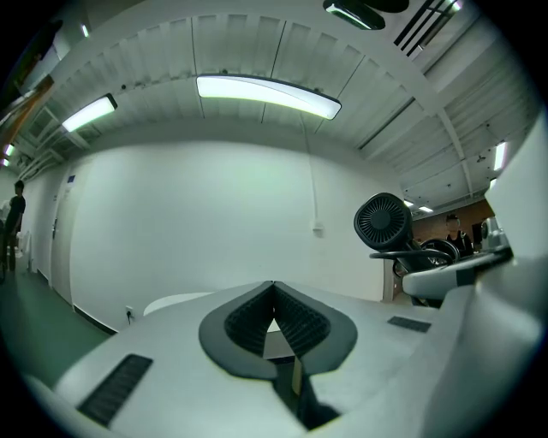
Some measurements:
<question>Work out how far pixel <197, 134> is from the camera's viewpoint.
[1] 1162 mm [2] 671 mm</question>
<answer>[1] 1162 mm</answer>
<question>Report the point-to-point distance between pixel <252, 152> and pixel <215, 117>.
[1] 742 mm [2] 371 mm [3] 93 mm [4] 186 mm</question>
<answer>[1] 742 mm</answer>
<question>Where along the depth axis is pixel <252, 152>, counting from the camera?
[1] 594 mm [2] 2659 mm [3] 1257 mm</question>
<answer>[3] 1257 mm</answer>
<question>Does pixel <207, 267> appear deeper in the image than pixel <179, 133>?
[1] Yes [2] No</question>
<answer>[2] No</answer>
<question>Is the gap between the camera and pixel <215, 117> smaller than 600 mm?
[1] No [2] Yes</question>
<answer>[1] No</answer>
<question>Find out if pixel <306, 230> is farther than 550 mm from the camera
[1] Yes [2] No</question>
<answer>[1] Yes</answer>
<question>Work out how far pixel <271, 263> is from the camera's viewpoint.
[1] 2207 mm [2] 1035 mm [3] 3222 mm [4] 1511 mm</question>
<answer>[2] 1035 mm</answer>
